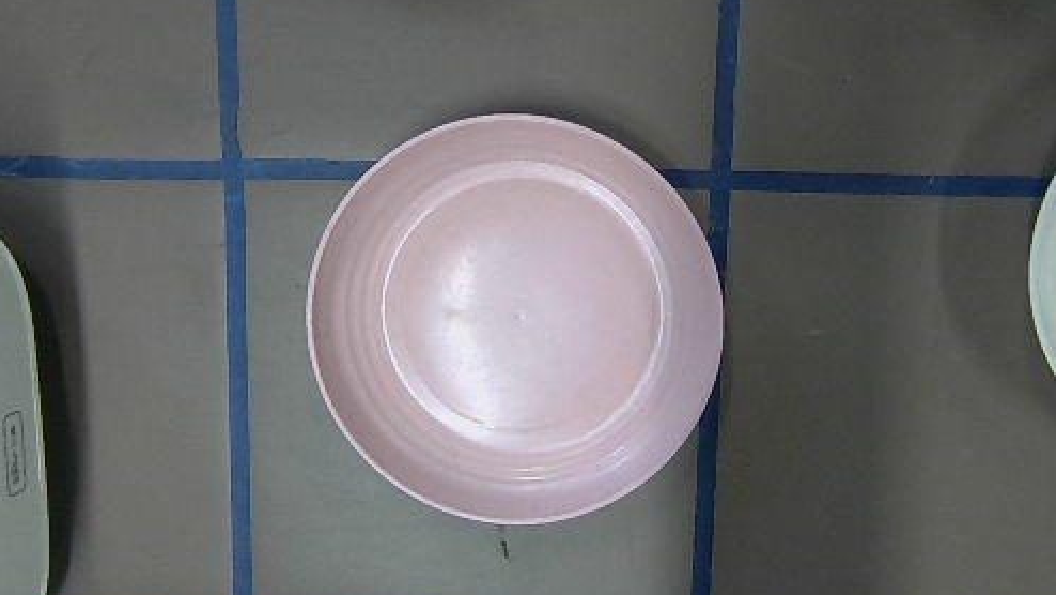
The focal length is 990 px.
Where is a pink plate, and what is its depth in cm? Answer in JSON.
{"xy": [516, 298], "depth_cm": 50.0}
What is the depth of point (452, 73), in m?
0.487
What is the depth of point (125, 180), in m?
0.498
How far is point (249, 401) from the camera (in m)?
0.515
